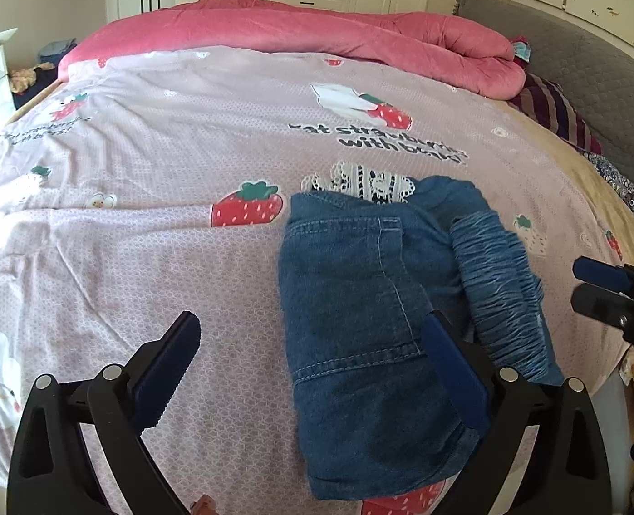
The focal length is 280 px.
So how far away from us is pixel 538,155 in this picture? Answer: 395 mm
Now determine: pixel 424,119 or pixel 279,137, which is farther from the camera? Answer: pixel 424,119
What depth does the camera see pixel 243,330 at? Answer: 162 mm
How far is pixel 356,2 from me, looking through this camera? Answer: 1729 mm
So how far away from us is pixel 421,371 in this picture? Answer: 114 mm
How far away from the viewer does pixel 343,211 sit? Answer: 174 mm
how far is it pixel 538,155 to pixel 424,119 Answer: 266 mm
